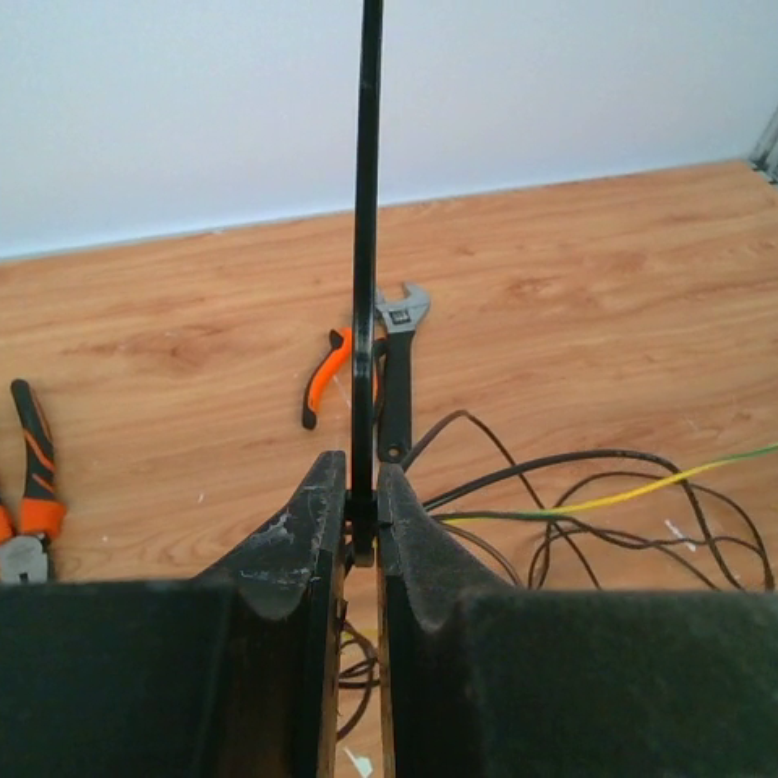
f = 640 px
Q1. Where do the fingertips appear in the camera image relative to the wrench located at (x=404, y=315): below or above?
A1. Below

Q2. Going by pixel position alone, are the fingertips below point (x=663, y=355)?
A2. Yes

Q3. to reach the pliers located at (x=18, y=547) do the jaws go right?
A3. No

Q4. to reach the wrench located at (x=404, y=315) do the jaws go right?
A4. Yes

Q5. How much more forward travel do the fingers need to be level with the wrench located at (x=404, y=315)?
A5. 31.4cm

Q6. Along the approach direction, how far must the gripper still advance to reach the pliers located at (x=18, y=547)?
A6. 8.7cm

